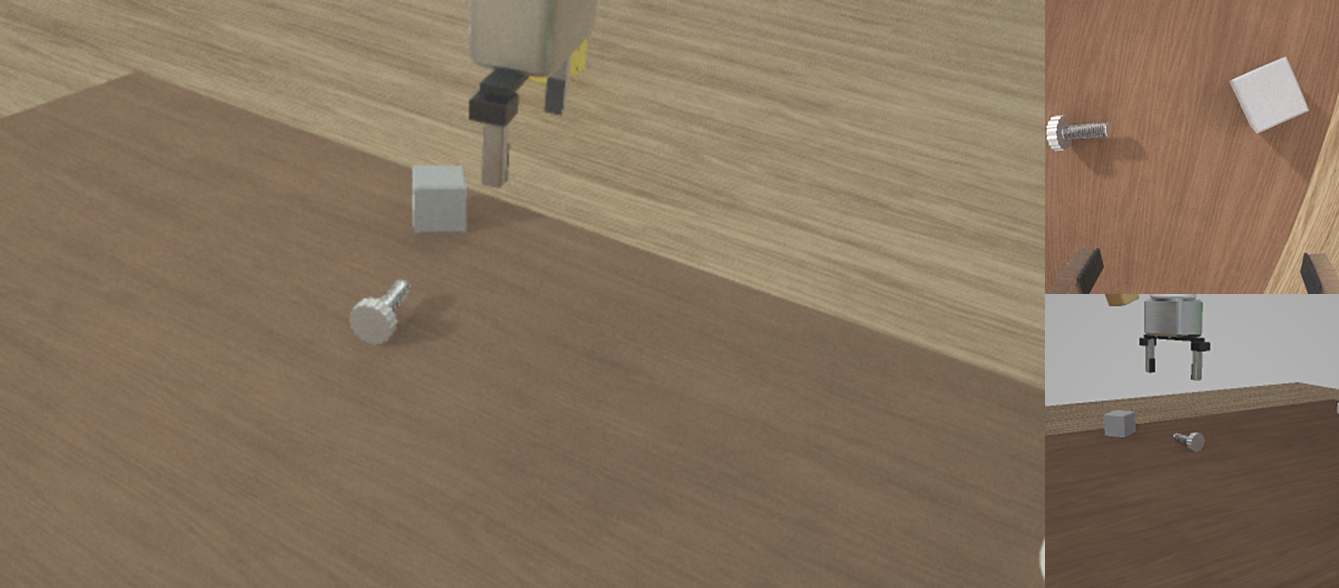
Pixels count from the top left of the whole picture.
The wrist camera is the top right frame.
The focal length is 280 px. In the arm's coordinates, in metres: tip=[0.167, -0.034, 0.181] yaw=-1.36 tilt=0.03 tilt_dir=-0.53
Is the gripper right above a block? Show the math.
Block: at (1269, 95)
Spot straight below the gripper: (1205, 192)
Error right in the picture ≈ 0.042 m
Error up in the picture ≈ 0.081 m
Picture right, in the arm's axes = (cos(yaw), sin(yaw)) = (cos(-1.36), sin(-1.36)) = (0.209, -0.978)
Picture up, in the arm's axes = (-sin(yaw), cos(yaw)) = (0.978, 0.209)
Move = error right × picture right + error up × picture up = 0.042 × (0.209, -0.978) + 0.081 × (0.978, 0.209) = (0.088, -0.024) m
Target = tip + move = (0.167, -0.034) + (0.088, -0.024) = (0.255, -0.058) m
Distance to move = √(0.088² + (-0.024)²) = 0.091 m
Lined up (within 0.02 m)? 0.091 ≥ 0.02, so no
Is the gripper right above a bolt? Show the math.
Bolt: at (1067, 132)
Spot straight below the gripper: (1205, 192)
Error right in the picture ≈ -0.106 m
Error up in the picture ≈ 0.058 m
Picture right, in the arm's axes = (cos(yaw), sin(yaw)) = (cos(-1.36), sin(-1.36)) = (0.209, -0.978)
Picture up, in the arm's axes = (-sin(yaw), cos(yaw)) = (0.978, 0.209)
Move = error right × picture right + error up × picture up = -0.106 × (0.209, -0.978) + 0.058 × (0.978, 0.209) = (0.035, 0.116) m
Target = tip + move = (0.167, -0.034) + (0.035, 0.116) = (0.202, 0.082) m
Distance to move = √(0.035² + 0.116²) = 0.121 m
Lined up (within 0.02 m)? 0.121 ≥ 0.02, so no
